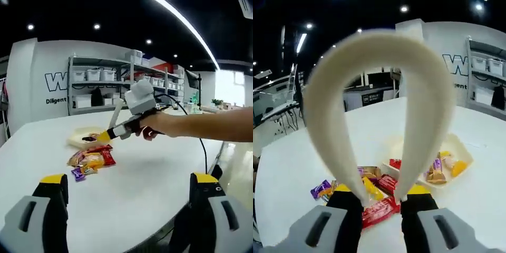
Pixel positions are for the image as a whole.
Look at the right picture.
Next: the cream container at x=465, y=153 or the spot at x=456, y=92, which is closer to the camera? The cream container at x=465, y=153.
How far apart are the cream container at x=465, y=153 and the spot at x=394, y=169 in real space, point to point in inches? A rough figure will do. 7 in.
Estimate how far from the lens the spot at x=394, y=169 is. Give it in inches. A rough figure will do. 7 in.
